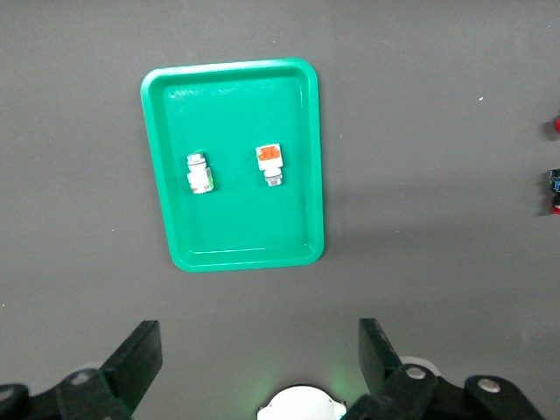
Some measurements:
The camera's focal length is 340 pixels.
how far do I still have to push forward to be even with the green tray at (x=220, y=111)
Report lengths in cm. 38.9
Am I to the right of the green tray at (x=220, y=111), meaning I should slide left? Yes
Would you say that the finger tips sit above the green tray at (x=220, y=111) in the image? No
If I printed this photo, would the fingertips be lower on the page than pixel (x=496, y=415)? No
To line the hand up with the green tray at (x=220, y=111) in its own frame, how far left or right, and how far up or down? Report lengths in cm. 8.8 left; 19.0 up
